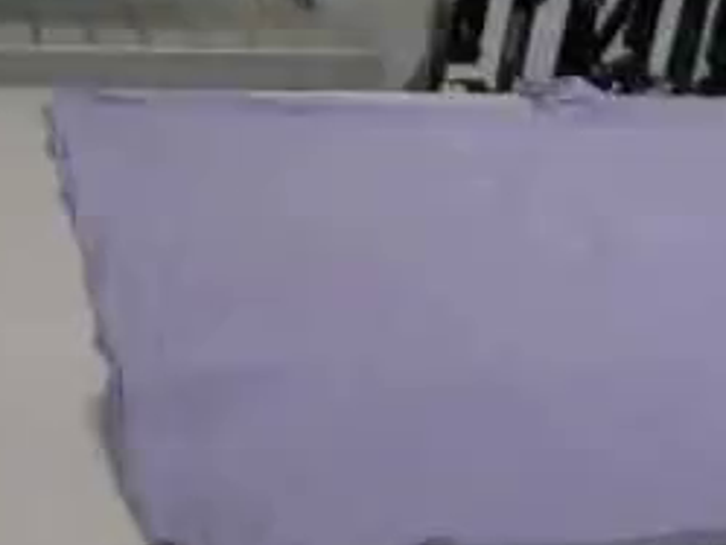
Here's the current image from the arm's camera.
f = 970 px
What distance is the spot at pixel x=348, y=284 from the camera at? approx. 38.3 cm
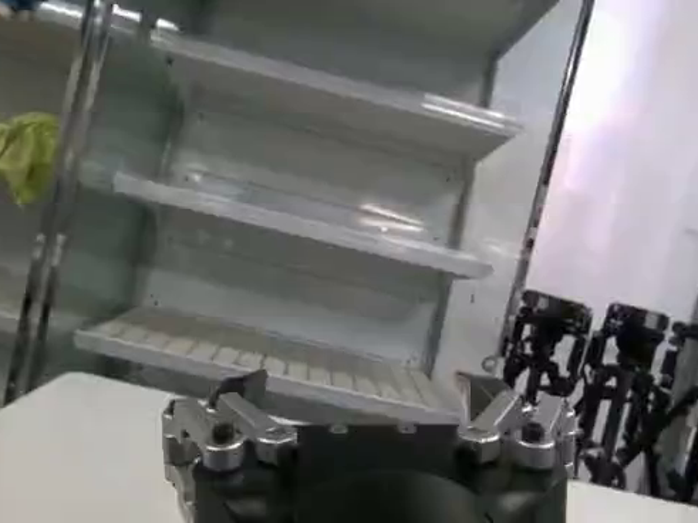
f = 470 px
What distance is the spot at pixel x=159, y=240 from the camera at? approx. 138.9 cm
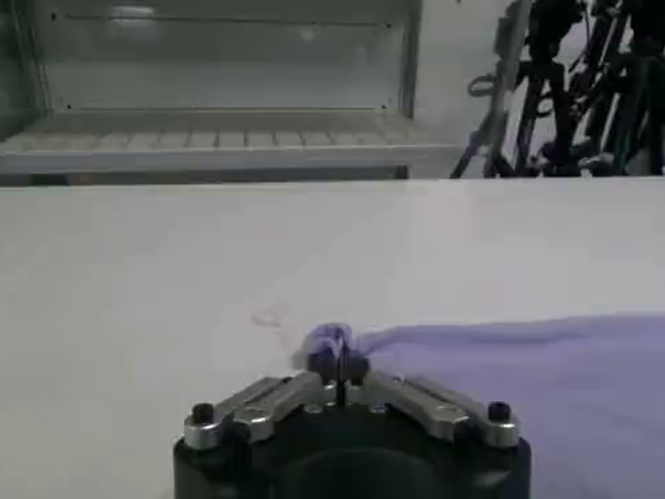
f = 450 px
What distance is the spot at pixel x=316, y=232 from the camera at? approx. 37.2 cm
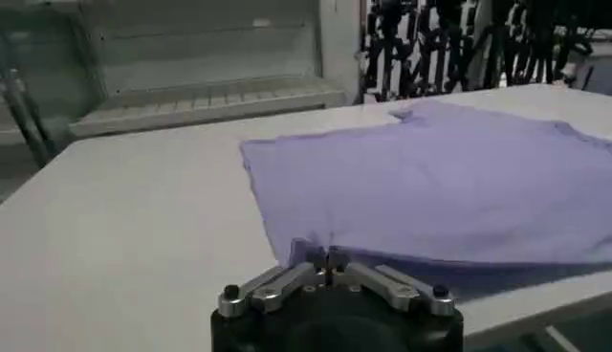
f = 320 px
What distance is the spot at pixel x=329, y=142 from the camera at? approx. 56.2 cm
